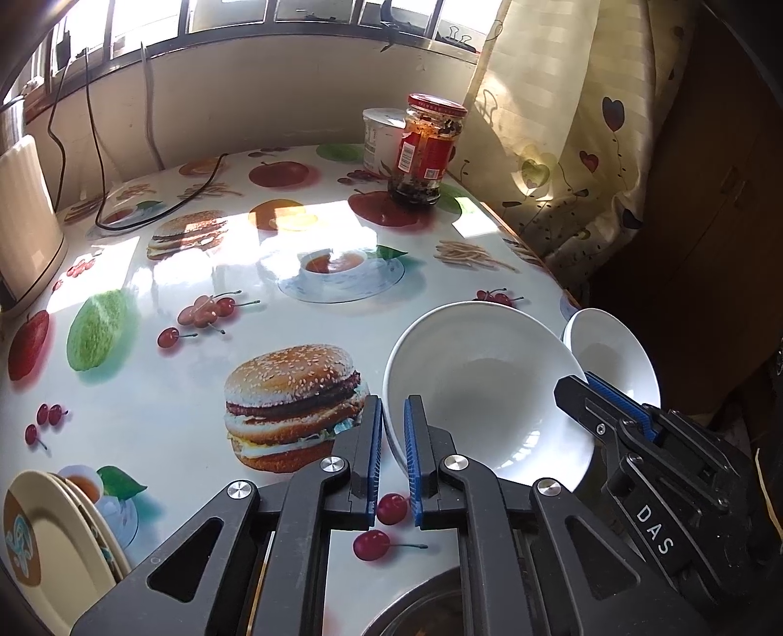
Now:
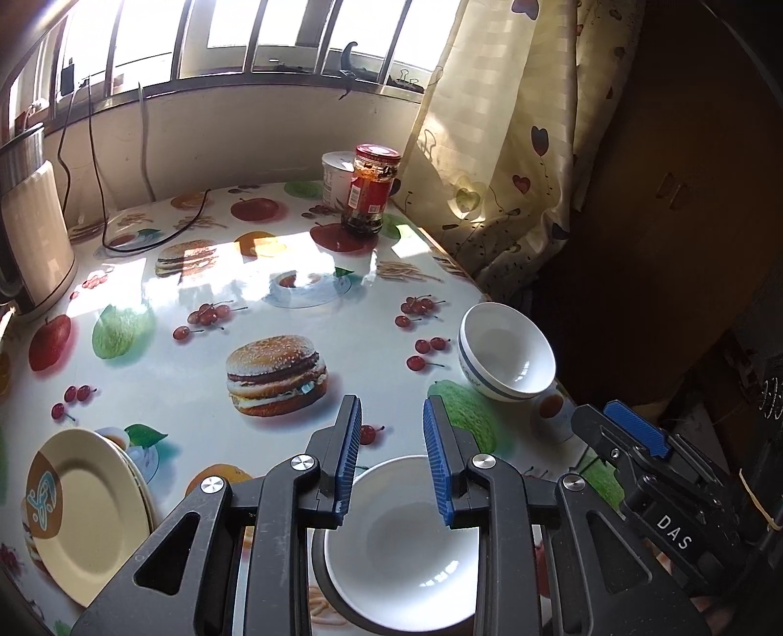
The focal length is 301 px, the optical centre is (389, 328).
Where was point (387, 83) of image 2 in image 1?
[436, 39]
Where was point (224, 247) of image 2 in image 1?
[236, 220]
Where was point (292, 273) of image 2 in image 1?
[325, 252]
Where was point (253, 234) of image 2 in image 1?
[275, 203]
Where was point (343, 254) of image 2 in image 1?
[391, 230]
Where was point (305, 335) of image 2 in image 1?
[341, 344]
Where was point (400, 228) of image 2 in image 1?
[460, 201]
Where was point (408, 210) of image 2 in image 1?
[465, 182]
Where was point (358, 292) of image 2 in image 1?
[414, 282]
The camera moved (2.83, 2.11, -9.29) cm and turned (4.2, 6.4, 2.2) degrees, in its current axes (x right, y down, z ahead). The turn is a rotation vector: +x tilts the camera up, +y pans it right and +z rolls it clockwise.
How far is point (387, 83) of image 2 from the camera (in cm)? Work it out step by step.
In image 1: (436, 39)
Lens distortion: too large to triangulate
Depth ≈ 49.1 cm
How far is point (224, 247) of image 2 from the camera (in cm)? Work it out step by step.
In image 1: (236, 220)
Lens distortion: too large to triangulate
Depth ≈ 35.2 cm
